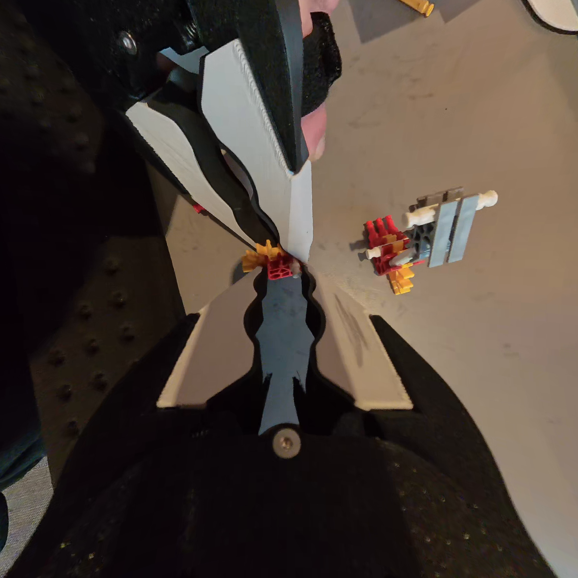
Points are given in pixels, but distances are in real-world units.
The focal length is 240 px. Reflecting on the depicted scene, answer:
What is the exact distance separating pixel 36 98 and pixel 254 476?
0.866 feet

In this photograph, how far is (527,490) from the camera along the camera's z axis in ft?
0.46

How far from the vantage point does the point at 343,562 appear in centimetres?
3.7

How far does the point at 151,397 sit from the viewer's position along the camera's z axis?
64mm

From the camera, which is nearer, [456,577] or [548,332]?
[456,577]

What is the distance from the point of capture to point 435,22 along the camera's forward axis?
6.89 inches

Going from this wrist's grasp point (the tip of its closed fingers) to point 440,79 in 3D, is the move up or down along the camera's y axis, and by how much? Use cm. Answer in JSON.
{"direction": "up", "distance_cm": 13.2}

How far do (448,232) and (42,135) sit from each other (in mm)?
251

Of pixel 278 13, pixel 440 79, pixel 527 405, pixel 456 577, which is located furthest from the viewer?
pixel 440 79

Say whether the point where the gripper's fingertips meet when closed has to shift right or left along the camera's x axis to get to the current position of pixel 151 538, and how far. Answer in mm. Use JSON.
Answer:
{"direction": "left", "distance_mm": 23}

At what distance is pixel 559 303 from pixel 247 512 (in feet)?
0.68

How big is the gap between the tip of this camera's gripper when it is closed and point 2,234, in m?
0.19

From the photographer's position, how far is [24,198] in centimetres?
16.0

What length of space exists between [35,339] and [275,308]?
0.490 ft

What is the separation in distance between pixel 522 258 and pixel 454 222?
0.10 m

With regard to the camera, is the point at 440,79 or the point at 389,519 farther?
the point at 440,79

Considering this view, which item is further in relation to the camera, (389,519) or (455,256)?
(455,256)

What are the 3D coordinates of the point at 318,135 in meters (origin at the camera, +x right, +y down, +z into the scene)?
(0.014, -0.071, 0.112)

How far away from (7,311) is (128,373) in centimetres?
16.4

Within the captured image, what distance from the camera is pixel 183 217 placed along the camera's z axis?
0.567 ft

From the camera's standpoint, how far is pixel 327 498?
44 mm

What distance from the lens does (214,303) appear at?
3.88 inches

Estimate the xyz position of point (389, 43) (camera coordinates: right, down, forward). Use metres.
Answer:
(0.073, -0.178, 0.176)

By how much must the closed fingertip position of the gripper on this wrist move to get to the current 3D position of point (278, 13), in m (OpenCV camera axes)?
(-0.003, -0.052, -0.093)

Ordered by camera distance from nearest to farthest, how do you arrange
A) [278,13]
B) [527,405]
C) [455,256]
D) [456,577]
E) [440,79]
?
[456,577] → [278,13] → [455,256] → [527,405] → [440,79]

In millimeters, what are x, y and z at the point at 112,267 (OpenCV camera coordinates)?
(-109, -13, 151)

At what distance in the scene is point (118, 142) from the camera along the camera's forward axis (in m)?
0.16
